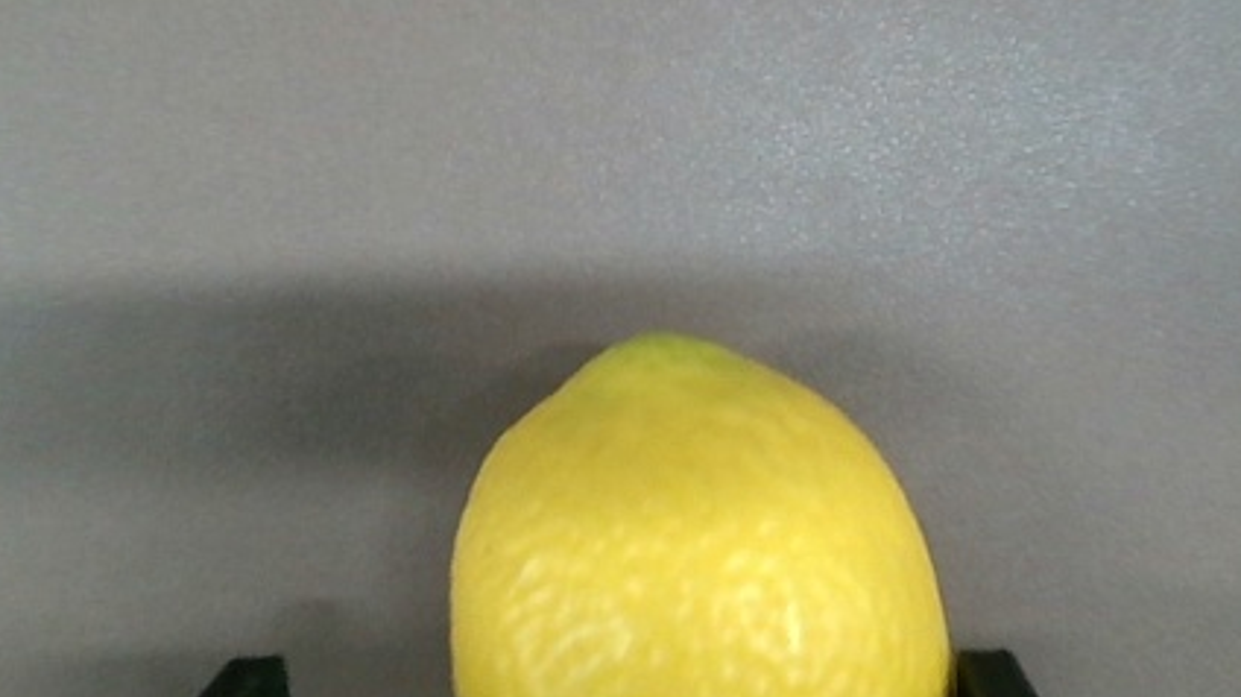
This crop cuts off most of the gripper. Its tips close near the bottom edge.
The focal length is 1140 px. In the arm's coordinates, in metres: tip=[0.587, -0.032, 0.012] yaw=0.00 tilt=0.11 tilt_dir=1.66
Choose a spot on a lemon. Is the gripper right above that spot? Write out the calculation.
Lemon: at (703, 657)
Spot straight below the gripper: (626, 671)
Error right in the picture ≈ 0.011 m
Error up in the picture ≈ 0.018 m
Picture right, in the arm's axes = (cos(yaw), sin(yaw)) = (cos(0.00), sin(0.00)) = (1.000, 0.000)
Picture up, in the arm's axes = (-sin(yaw), cos(yaw)) = (0.000, 1.000)
Move = error right × picture right + error up × picture up = 0.011 × (1.000, 0.000) + 0.018 × (0.000, 1.000) = (0.011, 0.018) m
Goal = tip + move = (0.587, -0.032) + (0.011, 0.018) = (0.598, -0.014) m
Distance to move = √(0.011² + 0.018²) = 0.021 m
Lined up (within 0.02 m)? 0.021 ≥ 0.02, so no
